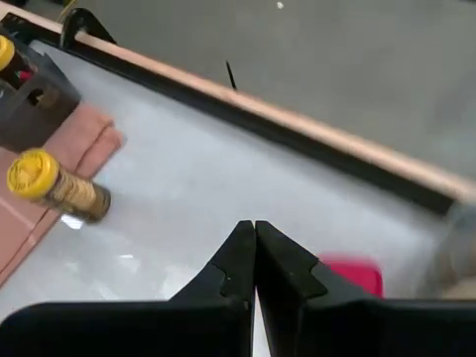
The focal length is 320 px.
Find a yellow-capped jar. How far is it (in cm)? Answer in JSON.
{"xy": [40, 181], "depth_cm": 29.9}
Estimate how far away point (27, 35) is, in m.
0.57
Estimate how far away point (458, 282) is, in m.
0.20
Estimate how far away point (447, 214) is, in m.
0.29
